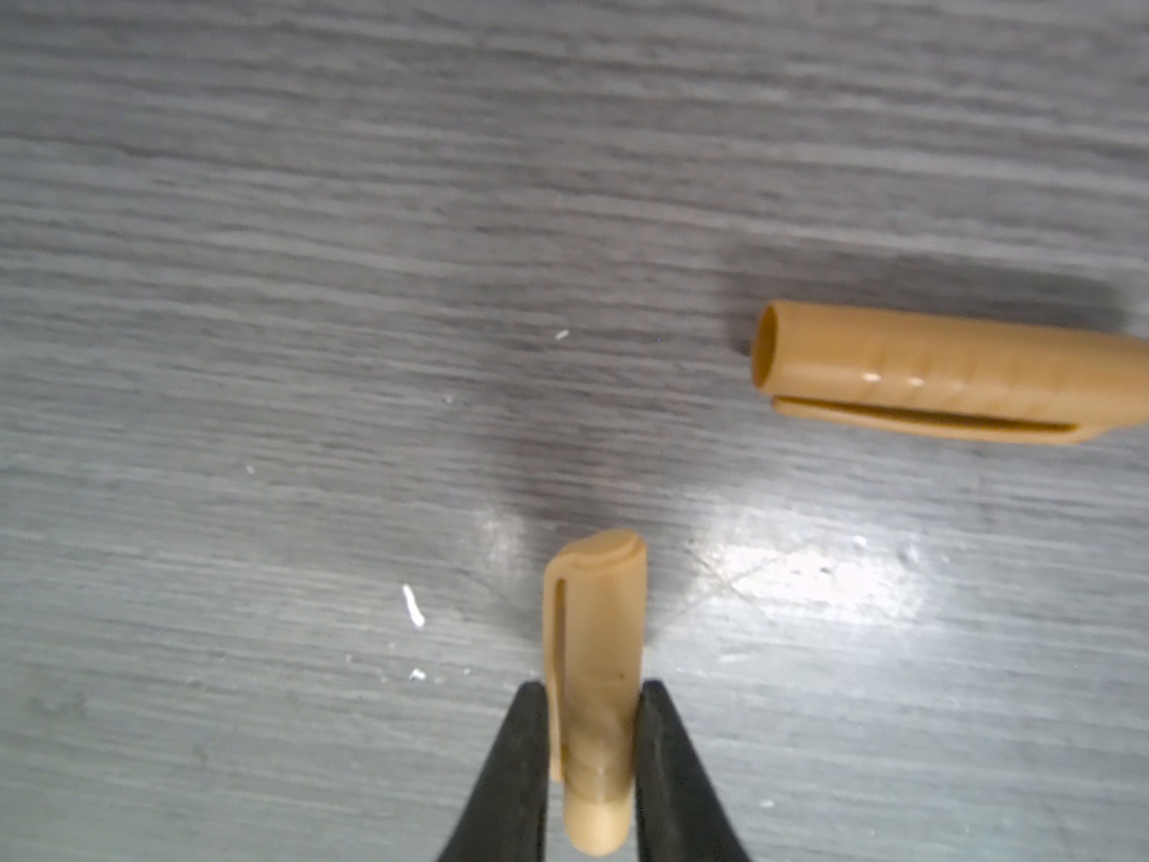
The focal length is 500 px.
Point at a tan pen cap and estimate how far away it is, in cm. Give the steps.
Position in the image: (905, 371)
Opposite edges: (964, 438), (976, 319)
Size in pixels = √((976 − 964)² + (438 − 319)²) = 120 px
True size ≈ 1.8 cm
Depth = focal length × true size ÷ size in pixels = 500 × 1.8 ÷ 120 = 7.5 cm
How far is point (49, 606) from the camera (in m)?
0.111
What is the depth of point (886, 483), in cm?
8.9
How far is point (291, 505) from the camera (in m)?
0.098
